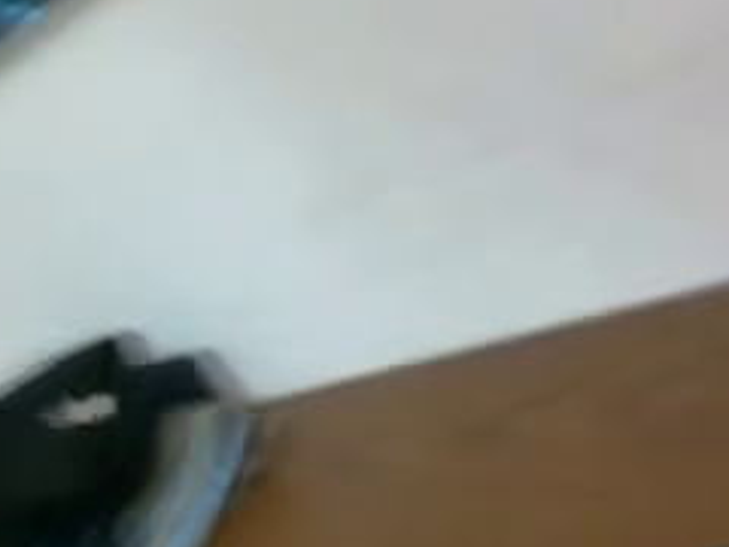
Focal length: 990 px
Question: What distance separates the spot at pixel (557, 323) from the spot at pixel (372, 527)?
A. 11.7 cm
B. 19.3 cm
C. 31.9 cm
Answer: B

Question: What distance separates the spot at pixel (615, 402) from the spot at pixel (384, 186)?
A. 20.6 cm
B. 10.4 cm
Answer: A

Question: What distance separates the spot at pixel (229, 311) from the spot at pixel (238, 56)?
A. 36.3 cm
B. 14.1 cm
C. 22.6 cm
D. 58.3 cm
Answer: C

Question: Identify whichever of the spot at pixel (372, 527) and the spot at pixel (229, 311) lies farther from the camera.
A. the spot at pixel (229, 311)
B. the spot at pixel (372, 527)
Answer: A

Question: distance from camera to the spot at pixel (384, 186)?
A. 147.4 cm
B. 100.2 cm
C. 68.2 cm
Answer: C

